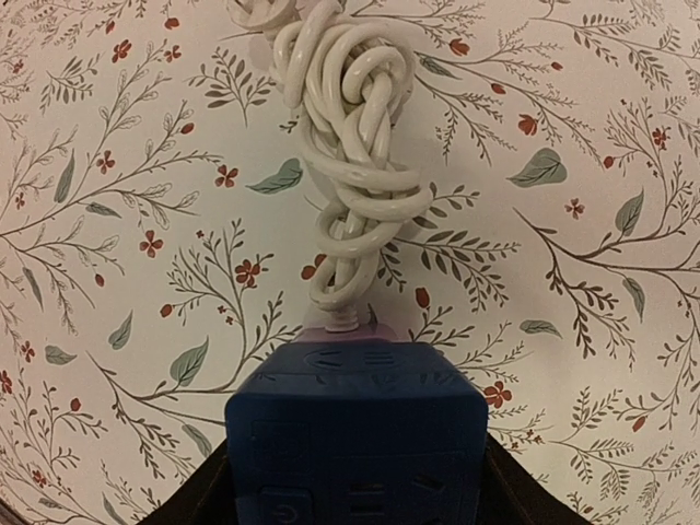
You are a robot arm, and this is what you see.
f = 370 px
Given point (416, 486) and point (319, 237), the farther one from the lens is point (319, 237).
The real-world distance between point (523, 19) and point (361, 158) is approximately 14.9 cm.
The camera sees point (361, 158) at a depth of 13.4 cm.
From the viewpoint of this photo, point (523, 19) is 17.3 cm away.
